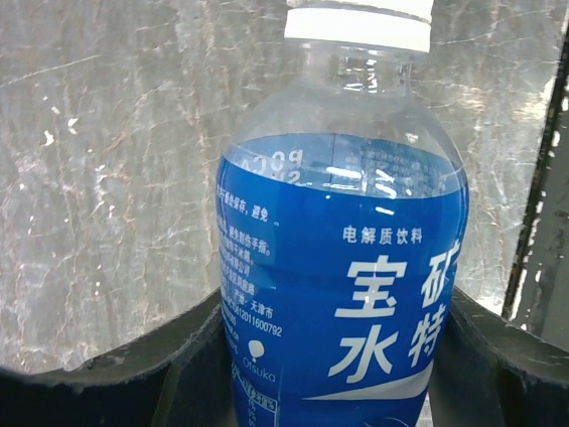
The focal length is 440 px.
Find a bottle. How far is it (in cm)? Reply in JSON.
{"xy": [340, 202], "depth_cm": 7.5}
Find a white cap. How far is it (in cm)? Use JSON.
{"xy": [322, 24], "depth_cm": 8.1}
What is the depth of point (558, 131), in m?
0.256
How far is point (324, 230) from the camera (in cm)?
7.5
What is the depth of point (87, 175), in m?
0.327
